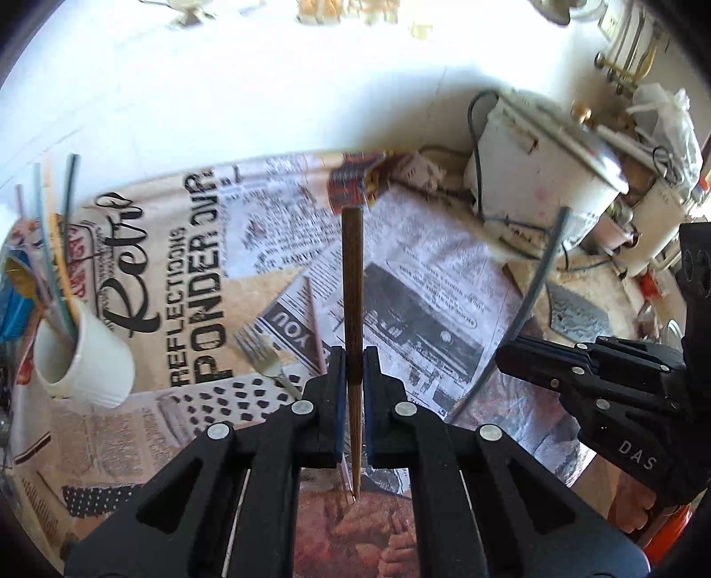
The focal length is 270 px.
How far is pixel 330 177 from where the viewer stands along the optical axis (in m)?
0.403

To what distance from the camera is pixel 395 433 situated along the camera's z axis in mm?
71

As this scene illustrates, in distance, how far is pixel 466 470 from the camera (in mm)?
62

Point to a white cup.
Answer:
(85, 359)

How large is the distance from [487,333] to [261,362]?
25.7 cm

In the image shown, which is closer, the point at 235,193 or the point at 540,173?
the point at 540,173

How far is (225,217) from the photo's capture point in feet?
1.084

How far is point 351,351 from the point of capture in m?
0.109

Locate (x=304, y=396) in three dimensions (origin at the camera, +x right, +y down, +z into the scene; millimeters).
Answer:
(-18, 37, 87)

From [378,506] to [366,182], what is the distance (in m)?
0.430

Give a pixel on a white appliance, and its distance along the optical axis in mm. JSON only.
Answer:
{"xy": [542, 178], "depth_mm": 275}

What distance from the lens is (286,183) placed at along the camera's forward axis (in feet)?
1.252

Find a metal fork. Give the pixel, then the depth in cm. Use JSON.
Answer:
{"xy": [262, 355], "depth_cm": 24.8}

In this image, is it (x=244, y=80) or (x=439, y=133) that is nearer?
(x=244, y=80)

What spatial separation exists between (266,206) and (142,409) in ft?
0.974

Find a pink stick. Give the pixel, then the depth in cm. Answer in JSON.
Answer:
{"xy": [315, 327], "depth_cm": 27.3}

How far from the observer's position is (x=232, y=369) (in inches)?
9.21

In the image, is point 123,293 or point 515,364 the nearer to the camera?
point 515,364

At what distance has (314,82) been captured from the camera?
0.274 metres

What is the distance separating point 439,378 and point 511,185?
275mm

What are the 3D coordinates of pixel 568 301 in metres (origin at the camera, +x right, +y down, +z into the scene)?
(0.327, 0.023, 0.329)

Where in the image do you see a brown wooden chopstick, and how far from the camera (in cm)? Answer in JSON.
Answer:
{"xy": [352, 284], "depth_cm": 9.4}
